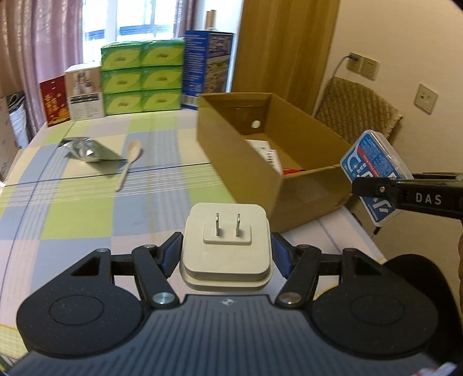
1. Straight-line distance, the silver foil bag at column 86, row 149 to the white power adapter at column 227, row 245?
about 17.4 inches
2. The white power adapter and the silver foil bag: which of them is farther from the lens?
the silver foil bag
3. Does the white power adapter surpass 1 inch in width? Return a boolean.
true
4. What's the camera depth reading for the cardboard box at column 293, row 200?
about 11.9 inches
